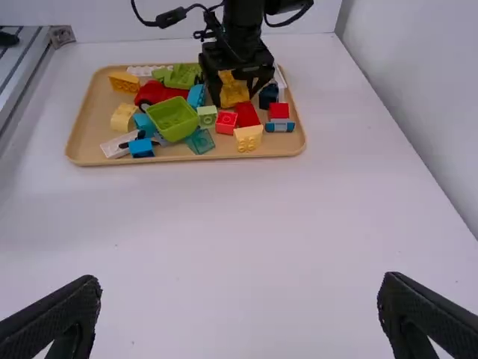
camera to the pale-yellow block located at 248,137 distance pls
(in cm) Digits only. 45.0
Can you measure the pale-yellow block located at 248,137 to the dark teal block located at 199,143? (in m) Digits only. 0.078
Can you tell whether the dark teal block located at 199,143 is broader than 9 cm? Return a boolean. False
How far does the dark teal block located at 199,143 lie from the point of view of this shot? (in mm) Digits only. 464
